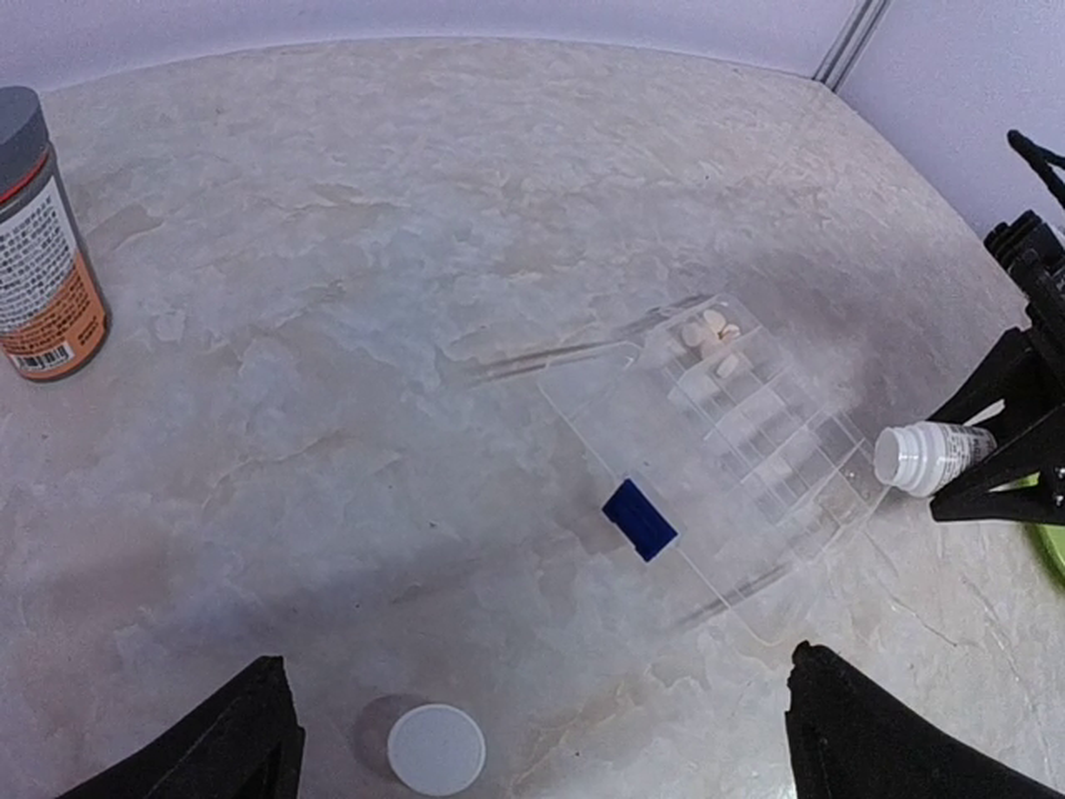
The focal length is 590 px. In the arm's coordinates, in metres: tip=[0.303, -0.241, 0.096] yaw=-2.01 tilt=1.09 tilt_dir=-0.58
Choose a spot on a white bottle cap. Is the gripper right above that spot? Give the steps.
White bottle cap: pixel (435, 744)
Where the gripper would land: (469, 723)
Gap right in the image ≈ -0.010 m
Gap up in the image ≈ -0.007 m
Image right, in the arm's axes = (cos(yaw), sin(yaw)) = (cos(-2.01), sin(-2.01)) = (-0.425, -0.905)
Image up, in the arm's axes = (-sin(yaw), cos(yaw)) = (0.905, -0.425)
Move = gap right · image right + gap up · image up = -0.010 · (-0.425, -0.905) + (-0.007) · (0.905, -0.425) = (-0.002, 0.012) m
Target = tip + move = (0.303, -0.241) + (-0.002, 0.012) = (0.301, -0.229) m
Distance to move = √((-0.002)² + 0.012²) = 0.012 m
Lined up (within 0.02 m)? 0.012 < 0.02, so yes
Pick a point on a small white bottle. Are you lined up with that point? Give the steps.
Small white bottle: pixel (922, 456)
Where the gripper would land: (469, 723)
Gap right in the image ≈ 0.179 m
Gap up in the image ≈ 0.087 m
Image right, in the arm's axes = (cos(yaw), sin(yaw)) = (cos(-2.01), sin(-2.01)) = (-0.425, -0.905)
Image up, in the arm's axes = (-sin(yaw), cos(yaw)) = (0.905, -0.425)
Move = gap right · image right + gap up · image up = 0.179 · (-0.425, -0.905) + 0.087 · (0.905, -0.425) = (0.003, -0.199) m
Target = tip + move = (0.303, -0.241) + (0.003, -0.199) = (0.306, -0.440) m
Distance to move = √(0.003² + (-0.199)²) = 0.199 m
Lined up (within 0.02 m)? 0.199 ≥ 0.02, so no
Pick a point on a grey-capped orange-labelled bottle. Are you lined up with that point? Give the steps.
Grey-capped orange-labelled bottle: pixel (54, 312)
Where the gripper would land: (469, 723)
Gap right in the image ≈ -0.166 m
Gap up in the image ≈ 0.110 m
Image right, in the arm's axes = (cos(yaw), sin(yaw)) = (cos(-2.01), sin(-2.01)) = (-0.425, -0.905)
Image up, in the arm's axes = (-sin(yaw), cos(yaw)) = (0.905, -0.425)
Move = gap right · image right + gap up · image up = -0.166 · (-0.425, -0.905) + 0.110 · (0.905, -0.425) = (0.170, 0.103) m
Target = tip + move = (0.303, -0.241) + (0.170, 0.103) = (0.473, -0.138) m
Distance to move = √(0.170² + 0.103²) = 0.199 m
Lined up (within 0.02 m)? 0.199 ≥ 0.02, so no
